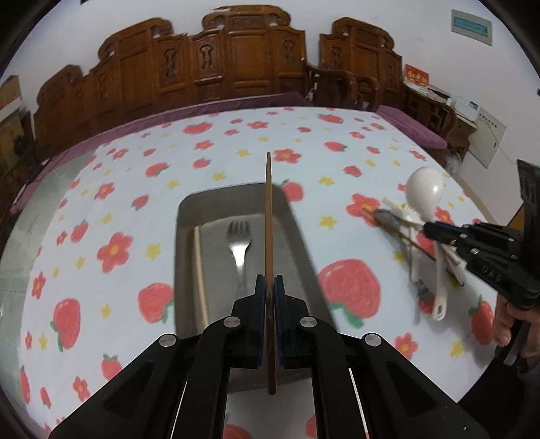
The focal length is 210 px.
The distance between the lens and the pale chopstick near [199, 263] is twenty-three centimetres.
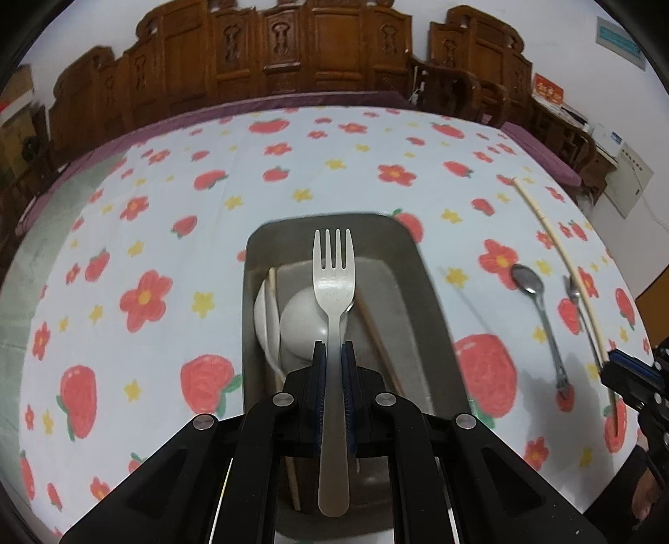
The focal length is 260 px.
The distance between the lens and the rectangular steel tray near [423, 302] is eighteen centimetres.
